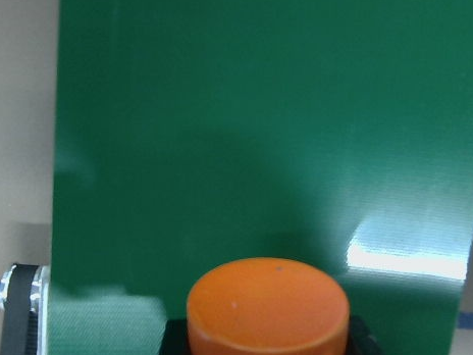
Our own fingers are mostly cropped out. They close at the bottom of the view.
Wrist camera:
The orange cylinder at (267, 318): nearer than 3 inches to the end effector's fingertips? yes
